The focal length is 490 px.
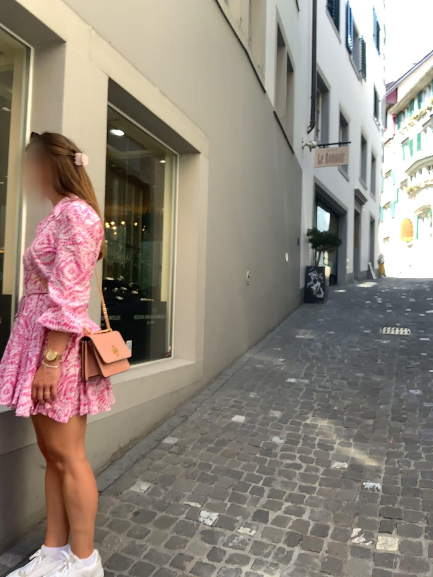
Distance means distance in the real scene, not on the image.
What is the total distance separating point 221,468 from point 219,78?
3.36 m

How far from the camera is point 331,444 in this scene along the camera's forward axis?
10.0 ft

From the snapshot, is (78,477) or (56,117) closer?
(78,477)

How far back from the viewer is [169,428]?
10.7 ft

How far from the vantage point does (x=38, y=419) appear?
178 centimetres

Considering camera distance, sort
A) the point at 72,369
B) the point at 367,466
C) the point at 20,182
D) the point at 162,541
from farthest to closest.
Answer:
the point at 367,466 → the point at 20,182 → the point at 162,541 → the point at 72,369

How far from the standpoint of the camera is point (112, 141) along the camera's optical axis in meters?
4.35

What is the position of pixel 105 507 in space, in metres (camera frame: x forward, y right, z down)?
(2.33, -0.53, 1.06)

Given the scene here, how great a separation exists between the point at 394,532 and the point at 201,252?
254cm

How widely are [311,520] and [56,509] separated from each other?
1.15 meters

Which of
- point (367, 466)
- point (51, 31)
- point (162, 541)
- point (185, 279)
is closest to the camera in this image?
point (162, 541)

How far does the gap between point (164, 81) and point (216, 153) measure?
1.07 meters

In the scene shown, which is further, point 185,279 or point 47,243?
point 185,279

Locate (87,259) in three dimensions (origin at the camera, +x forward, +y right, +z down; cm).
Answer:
(172, -46, -10)

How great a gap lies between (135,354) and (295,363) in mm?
1618

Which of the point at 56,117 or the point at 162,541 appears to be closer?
the point at 162,541

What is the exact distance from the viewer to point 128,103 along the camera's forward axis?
3.13 metres

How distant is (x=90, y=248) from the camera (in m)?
1.72

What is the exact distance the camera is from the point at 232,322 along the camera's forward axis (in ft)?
15.6

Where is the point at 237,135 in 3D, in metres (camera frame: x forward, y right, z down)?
(4.86, 0.19, -1.52)

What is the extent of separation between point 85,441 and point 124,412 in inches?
12.6

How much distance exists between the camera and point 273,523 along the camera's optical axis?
2.24 meters

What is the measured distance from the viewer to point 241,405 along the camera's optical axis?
3709 mm
